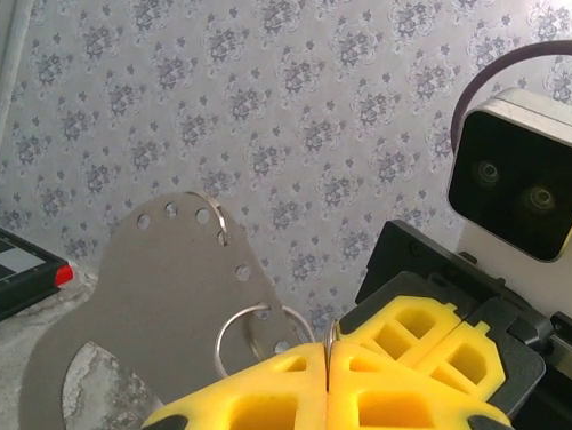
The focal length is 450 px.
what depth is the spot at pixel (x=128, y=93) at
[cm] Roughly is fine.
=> 68 centimeters
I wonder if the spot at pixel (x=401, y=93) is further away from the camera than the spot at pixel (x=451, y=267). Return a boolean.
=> True
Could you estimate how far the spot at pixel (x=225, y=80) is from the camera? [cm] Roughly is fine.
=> 65 centimeters
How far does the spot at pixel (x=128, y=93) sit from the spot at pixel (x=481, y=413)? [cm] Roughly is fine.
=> 70 centimeters
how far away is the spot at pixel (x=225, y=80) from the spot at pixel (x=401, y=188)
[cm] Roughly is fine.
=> 30 centimeters
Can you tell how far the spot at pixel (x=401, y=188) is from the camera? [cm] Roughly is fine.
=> 65 centimeters
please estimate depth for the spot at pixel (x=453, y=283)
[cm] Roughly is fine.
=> 16 centimeters
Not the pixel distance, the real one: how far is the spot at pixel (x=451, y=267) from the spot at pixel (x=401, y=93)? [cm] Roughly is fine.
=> 50 centimeters
